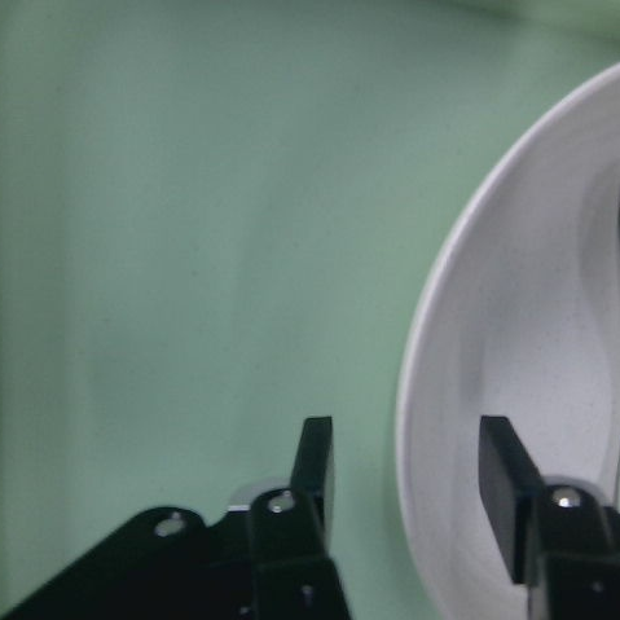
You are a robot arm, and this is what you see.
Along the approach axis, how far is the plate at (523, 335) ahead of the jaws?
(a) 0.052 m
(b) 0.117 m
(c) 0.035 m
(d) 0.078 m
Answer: c
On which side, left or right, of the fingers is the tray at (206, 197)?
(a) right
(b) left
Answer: b
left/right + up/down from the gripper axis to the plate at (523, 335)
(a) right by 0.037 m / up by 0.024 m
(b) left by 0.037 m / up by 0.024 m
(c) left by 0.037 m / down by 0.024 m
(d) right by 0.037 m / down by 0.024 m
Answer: a
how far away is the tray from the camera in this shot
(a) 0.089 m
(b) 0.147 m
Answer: b
